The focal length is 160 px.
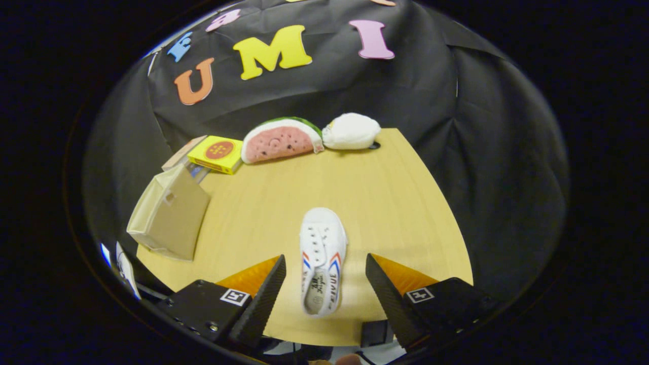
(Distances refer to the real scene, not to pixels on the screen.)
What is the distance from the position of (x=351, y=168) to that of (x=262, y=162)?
1.092 feet

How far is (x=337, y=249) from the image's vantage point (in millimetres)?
248

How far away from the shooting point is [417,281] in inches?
3.30

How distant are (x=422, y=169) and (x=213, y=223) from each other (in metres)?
0.645

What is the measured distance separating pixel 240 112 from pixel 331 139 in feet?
1.862

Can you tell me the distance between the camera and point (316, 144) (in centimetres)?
53.8

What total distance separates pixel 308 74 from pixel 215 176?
0.653 metres

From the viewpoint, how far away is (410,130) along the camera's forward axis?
0.746m

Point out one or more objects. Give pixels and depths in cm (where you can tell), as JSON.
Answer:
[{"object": "watermelon plush", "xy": [280, 140], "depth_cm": 50.1}, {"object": "yellow box", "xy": [216, 153], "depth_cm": 55.0}, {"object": "white plush", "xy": [351, 132], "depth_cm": 47.0}, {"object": "storage box", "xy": [170, 215]}, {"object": "white shoe", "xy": [322, 261], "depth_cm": 22.5}, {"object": "wooden table", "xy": [385, 203], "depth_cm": 36.0}]

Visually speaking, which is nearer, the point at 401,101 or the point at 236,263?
the point at 236,263

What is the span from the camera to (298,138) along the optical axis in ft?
1.670

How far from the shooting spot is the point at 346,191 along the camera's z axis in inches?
15.93

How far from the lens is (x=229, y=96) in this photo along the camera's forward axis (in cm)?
60.6

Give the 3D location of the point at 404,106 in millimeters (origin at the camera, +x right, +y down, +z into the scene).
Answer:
(371, -448, 656)

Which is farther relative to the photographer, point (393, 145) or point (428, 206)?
point (393, 145)

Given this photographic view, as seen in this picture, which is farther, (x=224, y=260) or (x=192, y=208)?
(x=192, y=208)

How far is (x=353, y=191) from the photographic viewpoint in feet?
1.322

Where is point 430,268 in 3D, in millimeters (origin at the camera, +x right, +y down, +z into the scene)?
(183, 174, 216)
